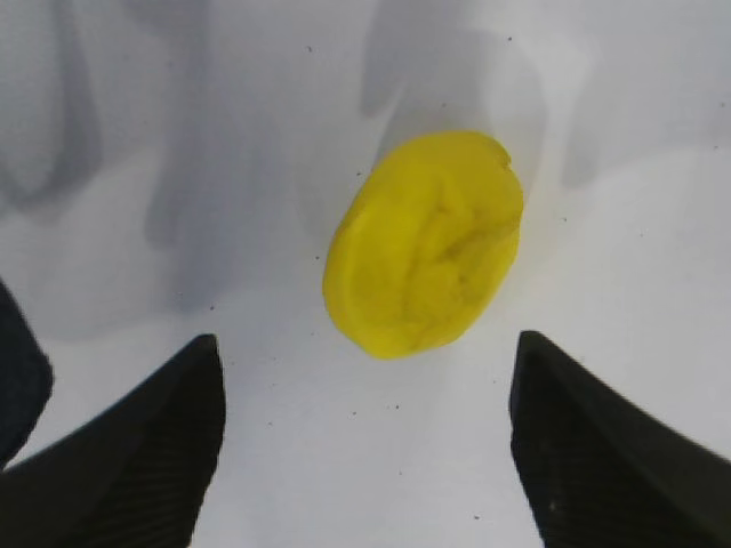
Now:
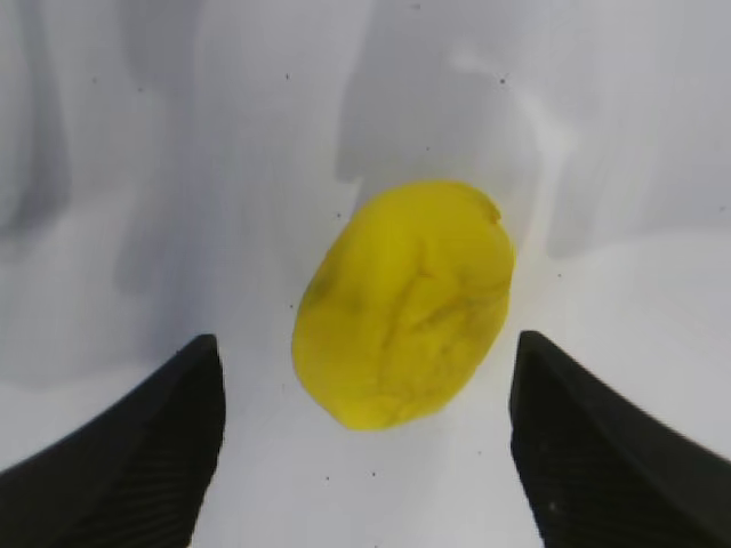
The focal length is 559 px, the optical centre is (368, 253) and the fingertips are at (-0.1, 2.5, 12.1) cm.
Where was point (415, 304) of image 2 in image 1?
[434, 238]
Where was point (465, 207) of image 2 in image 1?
[479, 150]
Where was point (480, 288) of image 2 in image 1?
[493, 222]
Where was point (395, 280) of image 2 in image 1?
[416, 217]
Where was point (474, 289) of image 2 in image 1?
[488, 223]
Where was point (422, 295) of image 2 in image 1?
[440, 229]
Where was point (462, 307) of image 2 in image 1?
[477, 240]
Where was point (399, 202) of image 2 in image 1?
[420, 148]
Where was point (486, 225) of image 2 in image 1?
[497, 168]
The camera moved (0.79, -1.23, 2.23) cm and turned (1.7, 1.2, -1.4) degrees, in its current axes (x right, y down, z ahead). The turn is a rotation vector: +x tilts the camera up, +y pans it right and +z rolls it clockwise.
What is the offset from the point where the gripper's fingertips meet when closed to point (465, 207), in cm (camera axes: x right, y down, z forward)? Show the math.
In image 1: (479, 150)
Lens distortion: small
Without the rotation = (479, 150) rotated by (-1.7, -1.2, 1.4) degrees = (469, 170)
Parallax in y = 170 − 207 = -37 px
Pixels from centre = 170 − 253 = -83 px
Depth = (focal length × move down − pixels from centre × move ahead) ÷ parallax = (559 × (-1.23) − (-83) × 2.23) ÷ (-37) = (-687.57 − (-185.09)) ÷ (-37) = -502.48 ÷ (-37) = 13.6 cm
Right of the camera = (x − centre x) × depth ÷ focal length = (465 − 368) × 13.6 ÷ 559 = 2.4 cm
Down from the camera = (y − centre y) × depth ÷ focal length = (207 − 253) × 13.6 ÷ 559 = -1.1 cm
From the fingertips = (right, down, depth) − fingertips = (2.4, -1.1, 13.6) − (-0.1, 2.5, 12.1) = (2.5, -3.6, 1.5) cm
Between the fingers? no
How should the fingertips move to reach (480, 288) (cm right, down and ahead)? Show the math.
In image 1: (493, 222)
Lens distortion: small
Without the rotation = (493, 222) rotated by (-1.7, -1.2, 1.4) degrees = (481, 242)
Parallax in y = 242 − 288 = -46 px
Pixels from centre = 242 − 253 = -11 px
Depth = (focal length × move down − pixels from centre × move ahead) ÷ parallax = (559 × (-1.23) − (-11) × 2.23) ÷ (-46) = (-687.57 − (-24.53)) ÷ (-46) = -663.04 ÷ (-46) = 14.4 cm
Right of the camera = (x − centre x) × depth ÷ focal length = (480 − 368) × 14.4 ÷ 559 = 2.9 cm
Down from the camera = (y − centre y) × depth ÷ focal length = (288 − 253) × 14.4 ÷ 559 = 0.9 cm
From the fingertips = (right, down, depth) − fingertips = (2.9, 0.9, 14.4) − (-0.1, 2.5, 12.1) = (3.0, -1.6, 2.3) cm
Between the fingers? no
